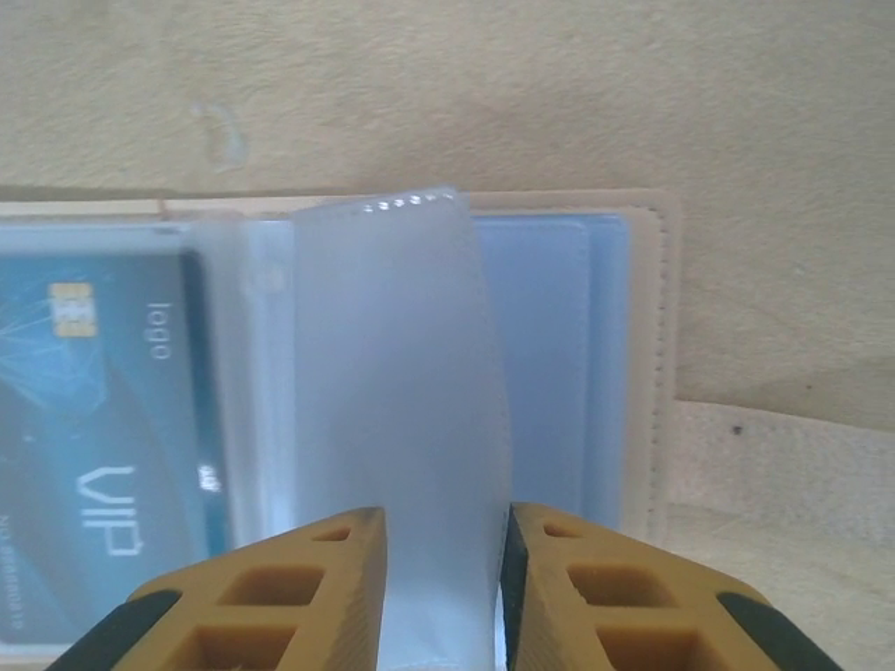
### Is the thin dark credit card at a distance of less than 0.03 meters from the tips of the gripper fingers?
No

